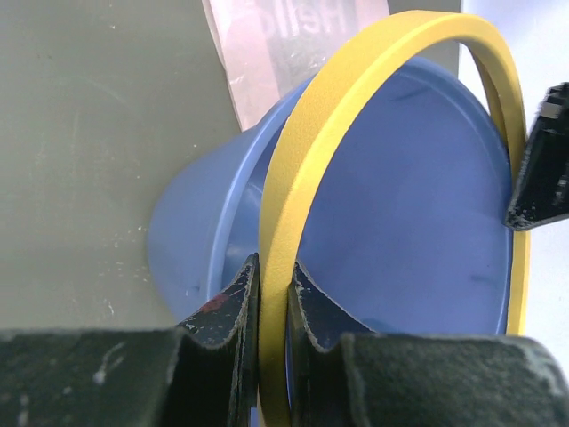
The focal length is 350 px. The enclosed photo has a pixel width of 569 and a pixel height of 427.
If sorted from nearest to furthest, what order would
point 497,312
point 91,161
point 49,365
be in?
point 49,365
point 497,312
point 91,161

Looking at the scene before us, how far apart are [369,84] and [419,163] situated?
0.577 ft

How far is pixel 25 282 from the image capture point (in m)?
0.32

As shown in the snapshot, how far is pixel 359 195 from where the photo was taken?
0.32 m

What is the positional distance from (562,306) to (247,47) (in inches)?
24.25

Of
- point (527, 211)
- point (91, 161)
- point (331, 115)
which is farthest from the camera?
point (91, 161)

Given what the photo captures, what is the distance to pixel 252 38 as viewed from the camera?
433 mm

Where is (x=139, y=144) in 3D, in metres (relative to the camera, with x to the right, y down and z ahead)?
(-0.155, -0.077, 0.370)

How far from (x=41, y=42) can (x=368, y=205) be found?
1.120ft

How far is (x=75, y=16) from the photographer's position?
336 millimetres

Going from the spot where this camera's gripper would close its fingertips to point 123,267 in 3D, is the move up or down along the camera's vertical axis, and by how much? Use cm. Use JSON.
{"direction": "down", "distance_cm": 3.4}

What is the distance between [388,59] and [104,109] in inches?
12.93

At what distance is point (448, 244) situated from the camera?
285 mm

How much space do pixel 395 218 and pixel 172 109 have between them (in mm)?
266

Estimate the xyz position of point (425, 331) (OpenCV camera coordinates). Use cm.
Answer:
(11.8, 9.6, 28.9)

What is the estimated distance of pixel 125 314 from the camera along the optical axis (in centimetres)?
36.8

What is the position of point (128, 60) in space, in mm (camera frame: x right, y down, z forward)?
(-164, -164, 362)

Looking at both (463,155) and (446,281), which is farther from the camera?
(446,281)

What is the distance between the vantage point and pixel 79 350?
3.2 cm

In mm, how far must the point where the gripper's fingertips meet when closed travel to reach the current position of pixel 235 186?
39

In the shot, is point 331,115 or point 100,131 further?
point 100,131

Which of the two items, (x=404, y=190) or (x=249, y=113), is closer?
(x=404, y=190)

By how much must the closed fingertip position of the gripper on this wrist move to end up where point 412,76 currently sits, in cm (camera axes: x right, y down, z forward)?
(7.6, -9.9, 4.6)

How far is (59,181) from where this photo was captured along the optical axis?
33.3cm

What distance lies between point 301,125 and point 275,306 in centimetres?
5.9

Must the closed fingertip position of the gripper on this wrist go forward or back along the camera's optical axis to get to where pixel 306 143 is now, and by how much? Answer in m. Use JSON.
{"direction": "back", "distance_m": 0.042}

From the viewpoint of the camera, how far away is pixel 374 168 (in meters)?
0.29
